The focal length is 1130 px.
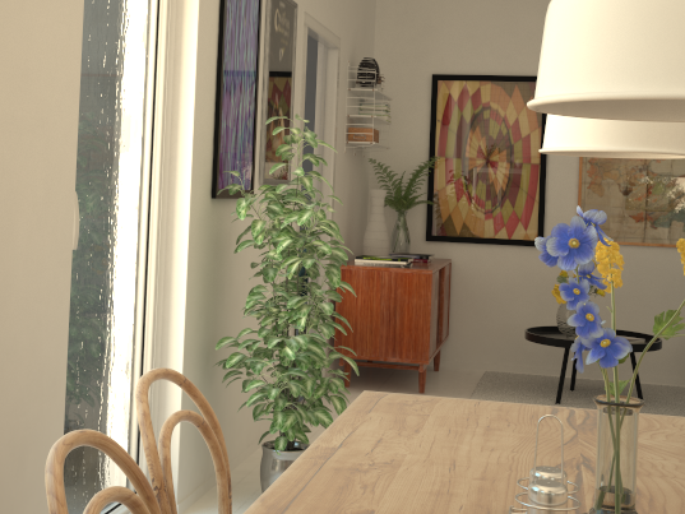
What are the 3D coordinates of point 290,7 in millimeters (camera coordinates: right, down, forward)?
(-241, -1157, 5159)

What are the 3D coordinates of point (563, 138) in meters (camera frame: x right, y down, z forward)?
(0.32, -0.17, 1.67)

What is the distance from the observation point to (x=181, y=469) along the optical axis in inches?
158

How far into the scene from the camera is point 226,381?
4.52 metres

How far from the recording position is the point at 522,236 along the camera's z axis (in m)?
7.60

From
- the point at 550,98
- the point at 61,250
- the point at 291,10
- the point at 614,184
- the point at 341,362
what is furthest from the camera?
the point at 614,184

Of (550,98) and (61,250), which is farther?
(61,250)

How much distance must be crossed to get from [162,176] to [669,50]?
126 inches

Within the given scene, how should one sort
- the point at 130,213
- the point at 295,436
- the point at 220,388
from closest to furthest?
the point at 130,213 < the point at 295,436 < the point at 220,388

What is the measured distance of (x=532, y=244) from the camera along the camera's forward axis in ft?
24.9

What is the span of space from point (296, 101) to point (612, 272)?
4.43 metres

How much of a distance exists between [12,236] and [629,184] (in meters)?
5.53

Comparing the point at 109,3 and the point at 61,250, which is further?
the point at 109,3

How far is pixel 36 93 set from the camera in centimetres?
269

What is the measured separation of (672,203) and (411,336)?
214cm

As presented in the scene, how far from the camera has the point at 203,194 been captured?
13.4 ft

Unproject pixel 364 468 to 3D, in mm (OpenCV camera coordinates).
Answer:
(30, 299, 1642)

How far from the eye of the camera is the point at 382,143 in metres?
7.76

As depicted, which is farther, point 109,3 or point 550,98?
point 109,3

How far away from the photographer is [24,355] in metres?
2.73

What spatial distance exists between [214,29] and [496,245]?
3.94 metres

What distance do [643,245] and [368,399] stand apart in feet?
18.5

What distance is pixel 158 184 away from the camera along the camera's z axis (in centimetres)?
386
